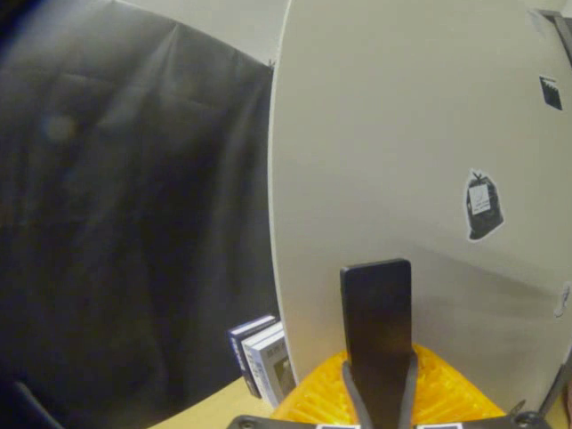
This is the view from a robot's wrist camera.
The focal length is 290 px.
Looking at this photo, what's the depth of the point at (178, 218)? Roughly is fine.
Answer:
Around 84 centimetres.
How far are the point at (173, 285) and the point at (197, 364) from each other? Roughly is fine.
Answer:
Around 30 centimetres.
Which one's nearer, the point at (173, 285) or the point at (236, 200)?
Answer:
The point at (173, 285).
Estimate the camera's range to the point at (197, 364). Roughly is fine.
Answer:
Around 80 centimetres.
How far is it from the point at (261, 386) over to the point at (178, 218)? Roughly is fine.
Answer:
Around 57 centimetres.
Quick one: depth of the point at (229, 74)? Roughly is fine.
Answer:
Around 93 centimetres.
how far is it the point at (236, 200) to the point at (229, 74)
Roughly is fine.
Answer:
Around 52 centimetres.
